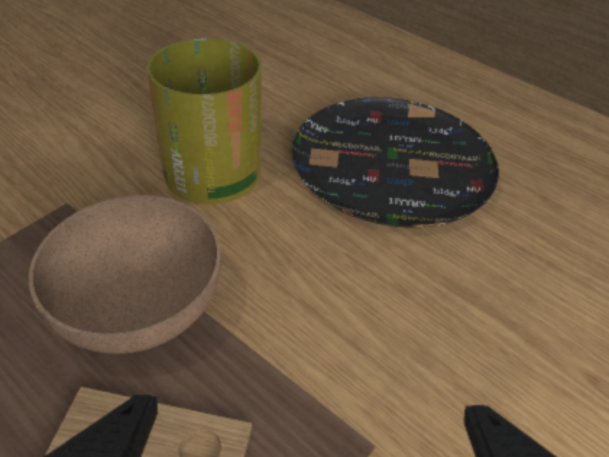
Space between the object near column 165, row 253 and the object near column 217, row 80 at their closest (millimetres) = 52 mm
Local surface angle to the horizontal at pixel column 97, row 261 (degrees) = 40°
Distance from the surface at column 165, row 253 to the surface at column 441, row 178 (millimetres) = 280 mm
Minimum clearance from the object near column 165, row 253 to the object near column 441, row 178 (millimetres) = 120 mm
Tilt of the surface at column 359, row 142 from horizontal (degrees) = 0°
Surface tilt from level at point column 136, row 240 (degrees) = 44°
